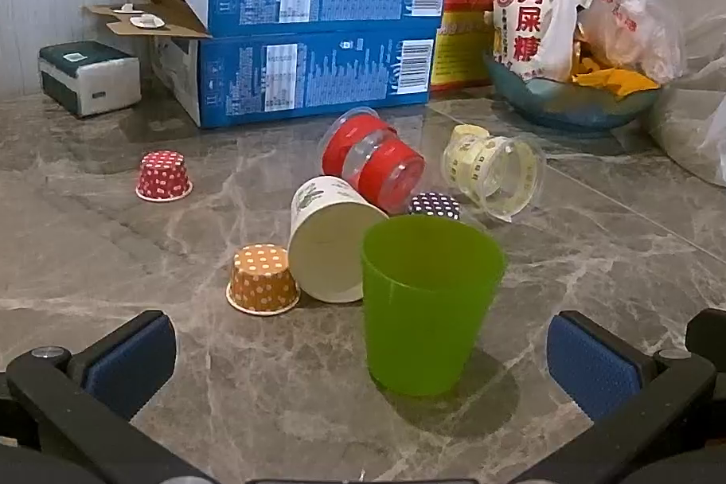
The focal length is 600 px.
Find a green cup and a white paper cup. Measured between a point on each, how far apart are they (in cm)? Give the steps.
Green cup: pixel (432, 271), depth ≈ 32.8 cm
White paper cup: pixel (330, 218), depth ≈ 37.0 cm
Offset across the image ≈ 6.5 cm
Depth offset = 37.0 - 32.8 = 4.2 cm
Total distance = √(offset across the image² + depth offset²) = √(6.5² + 4.2²) = 7.7 cm
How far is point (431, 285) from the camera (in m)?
0.330
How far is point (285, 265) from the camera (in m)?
0.376
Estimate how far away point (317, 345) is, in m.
0.351
